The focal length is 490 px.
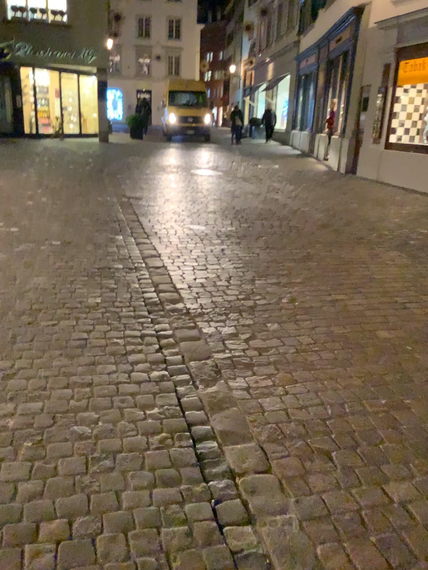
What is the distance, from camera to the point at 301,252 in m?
4.68

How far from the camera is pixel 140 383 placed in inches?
93.2

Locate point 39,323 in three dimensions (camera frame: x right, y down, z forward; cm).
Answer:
(-103, 23, 288)

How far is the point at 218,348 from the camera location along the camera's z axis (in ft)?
9.10

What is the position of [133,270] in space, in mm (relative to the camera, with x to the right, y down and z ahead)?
(-647, -116, 3931)

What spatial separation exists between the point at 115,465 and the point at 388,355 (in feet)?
5.53

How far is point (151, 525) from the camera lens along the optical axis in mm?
1573

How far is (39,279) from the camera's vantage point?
357 centimetres

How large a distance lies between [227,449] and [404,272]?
115 inches

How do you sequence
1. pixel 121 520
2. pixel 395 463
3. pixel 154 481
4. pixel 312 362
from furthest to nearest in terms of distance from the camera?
pixel 312 362
pixel 395 463
pixel 154 481
pixel 121 520

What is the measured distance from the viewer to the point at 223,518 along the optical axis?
163 centimetres

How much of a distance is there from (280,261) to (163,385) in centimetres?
228

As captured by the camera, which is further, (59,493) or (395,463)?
(395,463)

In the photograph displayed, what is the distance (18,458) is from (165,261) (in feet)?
8.44

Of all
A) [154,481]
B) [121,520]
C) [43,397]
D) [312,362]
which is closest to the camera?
[121,520]

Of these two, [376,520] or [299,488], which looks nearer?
[376,520]

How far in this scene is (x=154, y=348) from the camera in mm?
2716

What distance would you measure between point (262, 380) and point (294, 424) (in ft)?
1.21

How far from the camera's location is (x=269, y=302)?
11.3ft

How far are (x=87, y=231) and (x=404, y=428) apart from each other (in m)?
3.65

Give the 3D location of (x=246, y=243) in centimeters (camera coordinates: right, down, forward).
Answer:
(32, -42, 487)

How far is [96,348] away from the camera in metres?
2.65

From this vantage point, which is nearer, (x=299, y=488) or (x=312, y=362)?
(x=299, y=488)
